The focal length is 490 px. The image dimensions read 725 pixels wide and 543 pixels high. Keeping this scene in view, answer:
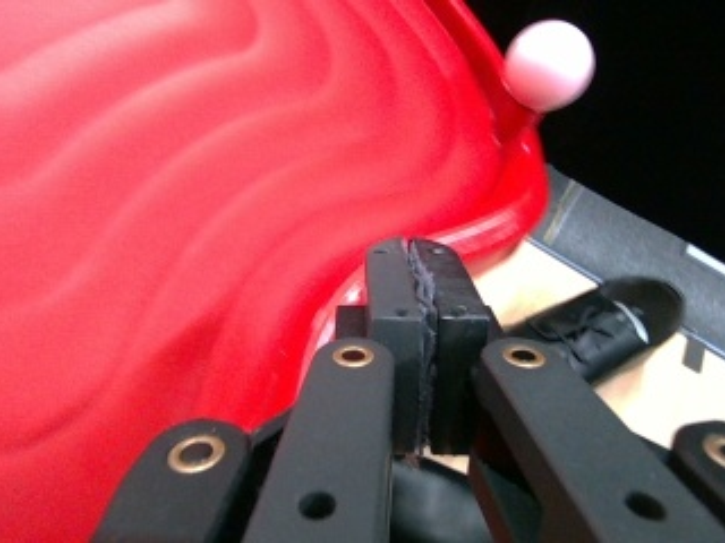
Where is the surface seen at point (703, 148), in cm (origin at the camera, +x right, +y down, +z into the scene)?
(77.8, -28.2, 112.1)

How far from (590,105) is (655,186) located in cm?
29.3

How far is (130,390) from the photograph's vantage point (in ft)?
0.378

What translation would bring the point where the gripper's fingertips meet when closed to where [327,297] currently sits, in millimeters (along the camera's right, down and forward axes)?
(-20, 1, 33)

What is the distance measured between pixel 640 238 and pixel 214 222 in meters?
1.737

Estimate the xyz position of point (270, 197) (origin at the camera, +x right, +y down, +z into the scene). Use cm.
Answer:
(-2.8, -2.2, 14.7)

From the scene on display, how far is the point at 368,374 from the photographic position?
6.9 centimetres

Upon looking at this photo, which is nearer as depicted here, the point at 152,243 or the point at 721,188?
the point at 152,243

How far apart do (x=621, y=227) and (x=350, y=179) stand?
1681 mm

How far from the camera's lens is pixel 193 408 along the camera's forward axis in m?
0.124

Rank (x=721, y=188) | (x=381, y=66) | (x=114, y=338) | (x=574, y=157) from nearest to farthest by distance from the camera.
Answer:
(x=114, y=338) < (x=381, y=66) < (x=721, y=188) < (x=574, y=157)

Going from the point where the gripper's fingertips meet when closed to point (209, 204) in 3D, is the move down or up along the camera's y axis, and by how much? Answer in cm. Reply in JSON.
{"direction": "up", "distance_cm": 2.5}

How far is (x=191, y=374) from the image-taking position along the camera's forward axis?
0.125 metres

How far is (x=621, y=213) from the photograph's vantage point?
1645 mm

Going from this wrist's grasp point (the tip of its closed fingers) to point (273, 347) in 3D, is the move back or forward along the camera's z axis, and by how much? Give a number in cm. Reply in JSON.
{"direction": "forward", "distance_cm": 2.2}

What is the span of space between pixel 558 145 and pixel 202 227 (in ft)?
4.479

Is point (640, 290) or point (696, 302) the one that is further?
point (696, 302)

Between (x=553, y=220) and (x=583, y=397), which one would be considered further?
(x=553, y=220)

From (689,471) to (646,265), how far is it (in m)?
1.699

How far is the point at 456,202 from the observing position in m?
0.193

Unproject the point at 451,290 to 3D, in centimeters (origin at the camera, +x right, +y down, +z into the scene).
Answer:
(1.6, 0.3, 8.9)

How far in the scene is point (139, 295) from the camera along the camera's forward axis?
4.77 inches

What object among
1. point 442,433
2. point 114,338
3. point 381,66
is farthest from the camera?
point 381,66

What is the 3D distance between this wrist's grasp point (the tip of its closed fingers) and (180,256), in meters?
0.061

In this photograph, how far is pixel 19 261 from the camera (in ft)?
0.360

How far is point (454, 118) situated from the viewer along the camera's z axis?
0.664ft

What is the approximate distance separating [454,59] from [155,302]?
161mm
